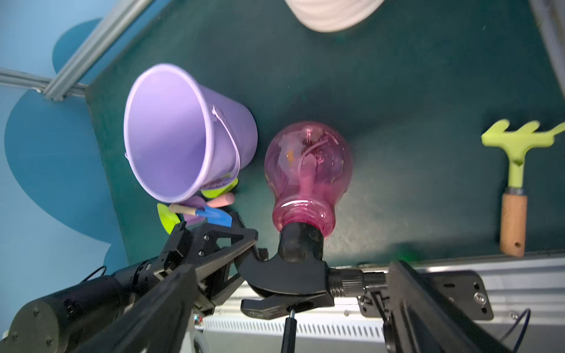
| more distant: the spot at (240, 36) or the spot at (77, 81) | The spot at (77, 81) |
| range to the spot at (117, 156) | 69.3 centimetres |
| the spot at (472, 303) depth value | 32.2 centimetres |
| closer: the spot at (386, 20) or the spot at (54, 22) | The spot at (386, 20) |
| 3D distance between the spot at (386, 20) and the spot at (54, 22) | 81.6 centimetres |
| depth to the spot at (177, 317) | 8.5 centimetres |
